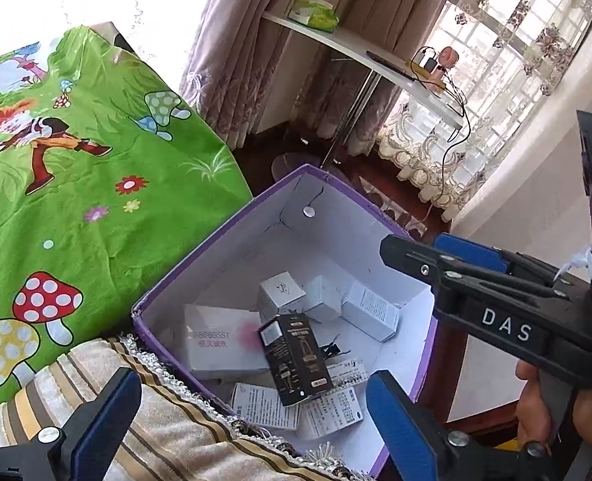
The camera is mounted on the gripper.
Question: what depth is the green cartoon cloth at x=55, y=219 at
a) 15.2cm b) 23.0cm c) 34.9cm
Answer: b) 23.0cm

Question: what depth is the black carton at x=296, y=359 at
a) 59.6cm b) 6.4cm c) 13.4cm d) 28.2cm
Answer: d) 28.2cm

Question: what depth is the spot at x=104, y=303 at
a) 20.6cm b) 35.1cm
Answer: a) 20.6cm

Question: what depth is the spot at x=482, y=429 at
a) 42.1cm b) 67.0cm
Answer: b) 67.0cm

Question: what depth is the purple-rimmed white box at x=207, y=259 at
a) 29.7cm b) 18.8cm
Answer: a) 29.7cm

